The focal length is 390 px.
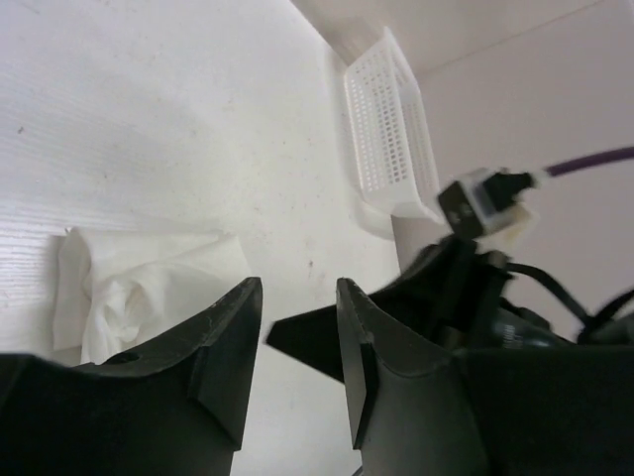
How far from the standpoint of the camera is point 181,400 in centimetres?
6.3

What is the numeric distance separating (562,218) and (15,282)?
0.824 meters

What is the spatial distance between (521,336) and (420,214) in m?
0.559

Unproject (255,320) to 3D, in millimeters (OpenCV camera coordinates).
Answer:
(-20, 28, 141)

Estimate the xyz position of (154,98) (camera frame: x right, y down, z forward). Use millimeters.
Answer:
(-130, -121, 322)

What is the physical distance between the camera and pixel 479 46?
0.812 meters

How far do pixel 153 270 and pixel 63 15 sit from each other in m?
0.186

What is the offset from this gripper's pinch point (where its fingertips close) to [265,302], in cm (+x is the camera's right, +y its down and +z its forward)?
(-4.0, 4.5, 25.1)

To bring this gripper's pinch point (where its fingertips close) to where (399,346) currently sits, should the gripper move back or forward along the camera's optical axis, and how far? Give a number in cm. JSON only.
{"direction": "back", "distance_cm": 6.9}

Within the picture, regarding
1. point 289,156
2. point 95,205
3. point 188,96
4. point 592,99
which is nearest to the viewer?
point 95,205

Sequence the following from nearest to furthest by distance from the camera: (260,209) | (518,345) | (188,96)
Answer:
(518,345)
(188,96)
(260,209)

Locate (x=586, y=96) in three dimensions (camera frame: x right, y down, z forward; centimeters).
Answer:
(52.4, -27.7, 72.2)

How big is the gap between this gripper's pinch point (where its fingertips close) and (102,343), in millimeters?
145

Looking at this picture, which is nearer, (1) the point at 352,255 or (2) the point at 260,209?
(2) the point at 260,209

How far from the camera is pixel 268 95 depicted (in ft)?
1.599

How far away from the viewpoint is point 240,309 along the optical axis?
0.369ft

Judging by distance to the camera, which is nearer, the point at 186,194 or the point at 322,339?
the point at 322,339

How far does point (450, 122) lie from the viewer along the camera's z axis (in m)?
0.854

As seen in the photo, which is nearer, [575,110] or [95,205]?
[95,205]

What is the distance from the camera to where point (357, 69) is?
0.727 metres

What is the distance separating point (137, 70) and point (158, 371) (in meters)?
0.318

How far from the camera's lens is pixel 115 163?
0.278 m

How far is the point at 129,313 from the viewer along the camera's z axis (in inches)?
9.66

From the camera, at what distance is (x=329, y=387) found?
480 mm

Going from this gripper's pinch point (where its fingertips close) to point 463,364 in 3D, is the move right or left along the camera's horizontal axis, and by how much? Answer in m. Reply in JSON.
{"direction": "right", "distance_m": 0.020}

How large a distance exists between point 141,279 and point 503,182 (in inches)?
9.52

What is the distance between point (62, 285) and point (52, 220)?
40 mm
